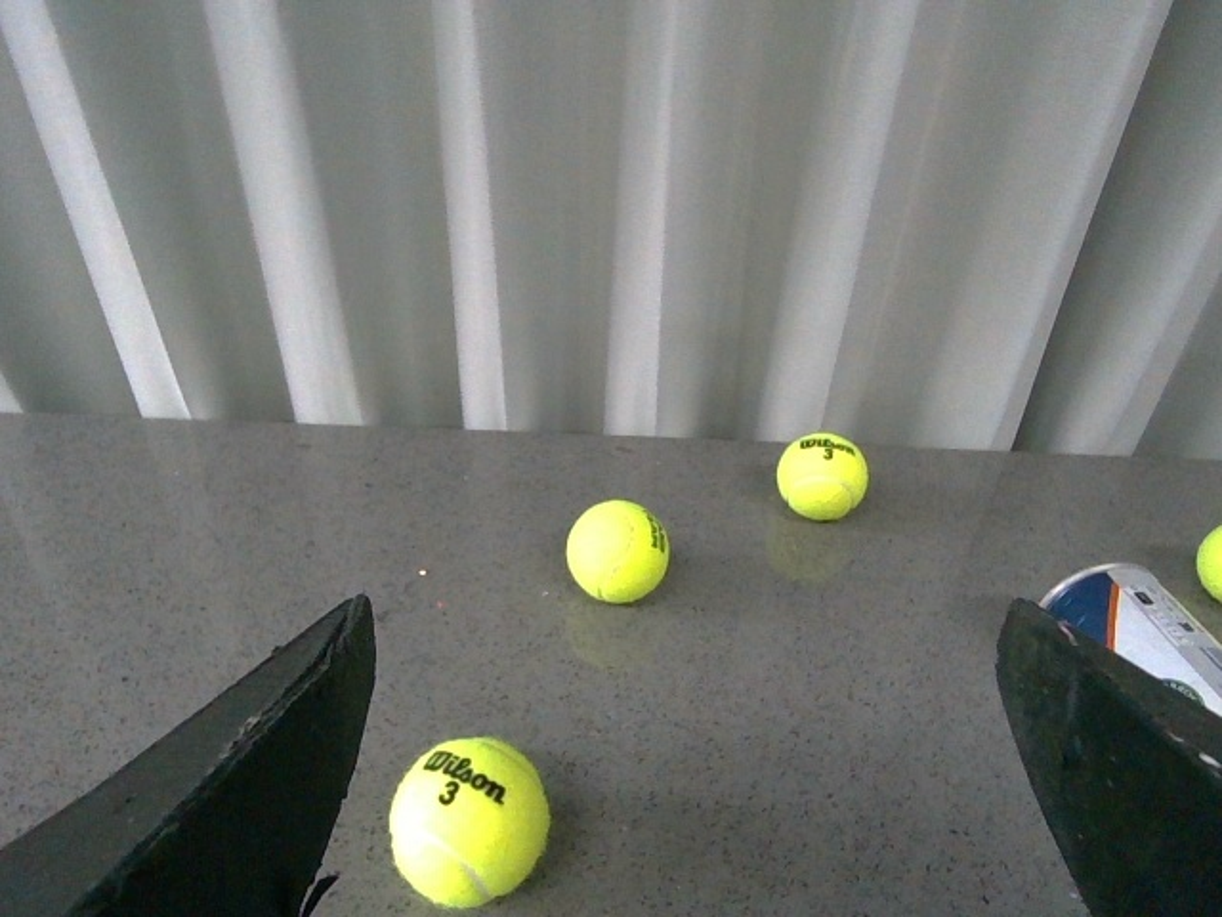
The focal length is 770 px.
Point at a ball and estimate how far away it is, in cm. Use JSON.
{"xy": [468, 810], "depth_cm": 30.4}
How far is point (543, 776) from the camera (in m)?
0.39
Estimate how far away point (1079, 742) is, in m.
0.08
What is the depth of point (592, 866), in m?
0.35
